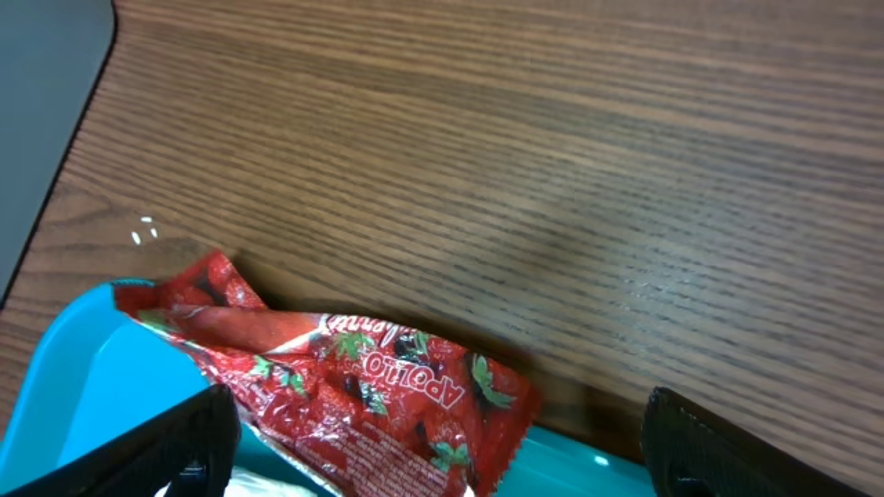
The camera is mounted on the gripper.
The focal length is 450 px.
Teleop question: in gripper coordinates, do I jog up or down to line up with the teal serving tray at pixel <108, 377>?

Down

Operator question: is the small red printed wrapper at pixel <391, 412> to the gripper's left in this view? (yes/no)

Yes

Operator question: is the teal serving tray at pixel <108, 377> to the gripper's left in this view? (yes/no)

Yes

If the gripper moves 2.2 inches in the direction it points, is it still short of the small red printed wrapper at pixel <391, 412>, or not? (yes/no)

No

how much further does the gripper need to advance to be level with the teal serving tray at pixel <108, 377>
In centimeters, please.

Around 7.7 centimeters

